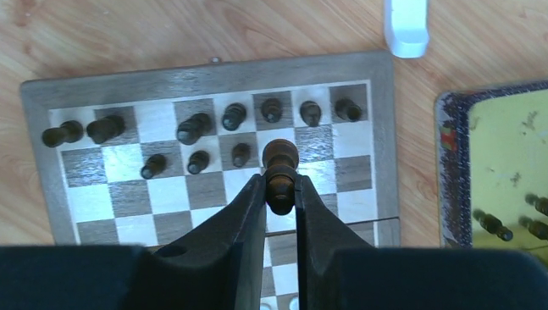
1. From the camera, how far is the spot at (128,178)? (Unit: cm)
30.0 centimetres.
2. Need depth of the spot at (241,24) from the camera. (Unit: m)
0.297 metres.
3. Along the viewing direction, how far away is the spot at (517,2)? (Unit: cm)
29.6 centimetres.
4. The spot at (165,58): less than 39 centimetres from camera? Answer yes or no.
Yes.
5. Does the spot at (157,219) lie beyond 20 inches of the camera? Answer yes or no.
No.
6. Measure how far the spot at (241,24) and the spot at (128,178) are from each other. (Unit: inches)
6.1 inches.
